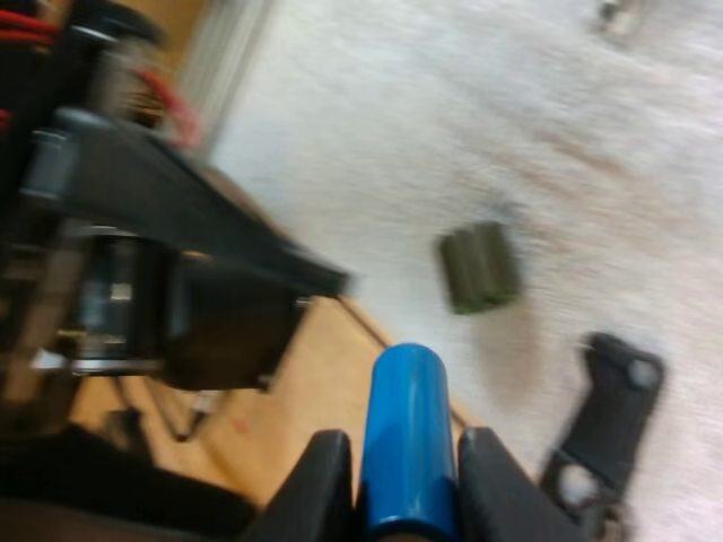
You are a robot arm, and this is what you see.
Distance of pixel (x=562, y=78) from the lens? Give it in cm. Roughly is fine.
37 cm

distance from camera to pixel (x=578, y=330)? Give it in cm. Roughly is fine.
35 cm

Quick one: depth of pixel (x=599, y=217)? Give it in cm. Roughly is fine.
35 cm

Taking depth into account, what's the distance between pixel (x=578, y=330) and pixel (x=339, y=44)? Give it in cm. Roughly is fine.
29 cm

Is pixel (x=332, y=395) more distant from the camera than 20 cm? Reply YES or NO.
YES

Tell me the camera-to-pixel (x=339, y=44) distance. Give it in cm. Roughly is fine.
51 cm

